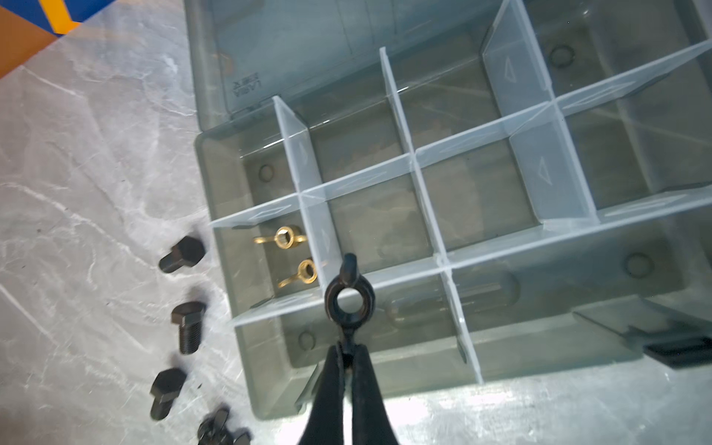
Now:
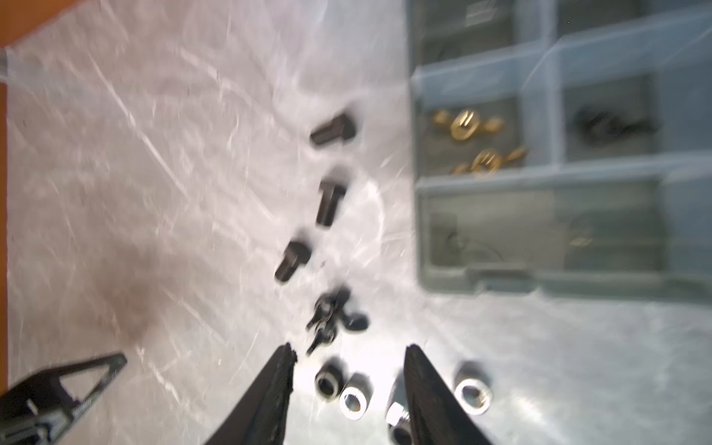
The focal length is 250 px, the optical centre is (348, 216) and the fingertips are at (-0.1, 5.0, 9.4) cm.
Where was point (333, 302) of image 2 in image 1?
[210, 426]
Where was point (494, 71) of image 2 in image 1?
[279, 204]
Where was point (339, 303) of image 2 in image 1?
[217, 425]
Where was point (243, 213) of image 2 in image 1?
[114, 348]
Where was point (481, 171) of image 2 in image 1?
[306, 277]
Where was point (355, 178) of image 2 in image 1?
[212, 293]
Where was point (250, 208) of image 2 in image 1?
[121, 342]
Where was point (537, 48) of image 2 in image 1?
[291, 194]
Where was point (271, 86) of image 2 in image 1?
[121, 214]
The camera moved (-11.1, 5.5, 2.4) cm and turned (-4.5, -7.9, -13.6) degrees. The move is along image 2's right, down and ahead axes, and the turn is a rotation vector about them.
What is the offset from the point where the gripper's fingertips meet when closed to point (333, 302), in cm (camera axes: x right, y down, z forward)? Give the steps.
Same point in image 1: (210, 426)
Lens distortion: small
With the camera's turn undone = (210, 426) rotated by (4.5, 7.9, 13.6) degrees = (221, 353)
Disparity in x = 221 − 333 = -112 px
Pixels from centre = 221 − 348 = -127 px
Depth = (focal length × move right − pixels from centre × move ahead) / disparity = (250 × (-11.1) − (-127) × 2.4) / (-112) = (-2775 − (-304.8)) / (-112) = -2470.2 / (-112) = 22.1 cm
Right of the camera ≈ -1.3 cm
Down from the camera ≈ 7.1 cm
From the fingertips = (right, down, depth) − fingertips = (-1.3, 7.1, 22.1) − (-0.1, 5.0, 9.4) = (-1.2, 2.1, 12.7) cm
If I closed now, would that point be between the fingertips? no
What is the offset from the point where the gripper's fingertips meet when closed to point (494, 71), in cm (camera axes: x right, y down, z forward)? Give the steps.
Same point in image 1: (279, 204)
Lens distortion: small
With the camera's turn undone = (279, 204) rotated by (4.5, 7.9, 13.6) degrees = (321, 173)
Disparity in x = 321 − 494 = -173 px
Pixels from centre = 321 − 348 = -27 px
Depth = (focal length × move right − pixels from centre × move ahead) / disparity = (250 × (-11.1) − (-27) × 2.4) / (-173) = (-2775 − (-64.8)) / (-173) = -2710.2 / (-173) = 15.7 cm
Right of the camera ≈ 9.2 cm
Down from the camera ≈ -8.5 cm
From the fingertips = (right, down, depth) − fingertips = (9.2, -8.5, 15.7) − (-0.1, 5.0, 9.4) = (9.3, -13.5, 6.3) cm
If I closed now, would that point be between the fingertips? no
